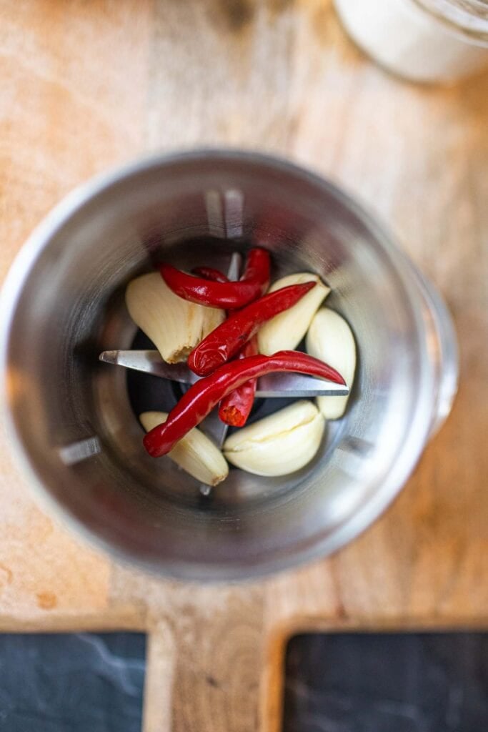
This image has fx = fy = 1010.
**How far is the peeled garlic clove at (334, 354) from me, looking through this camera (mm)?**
252 mm

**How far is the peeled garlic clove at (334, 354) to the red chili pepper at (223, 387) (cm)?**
2.9 cm

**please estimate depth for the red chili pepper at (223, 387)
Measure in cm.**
24.6 cm

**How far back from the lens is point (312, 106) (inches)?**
11.0 in

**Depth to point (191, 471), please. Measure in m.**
0.256 m

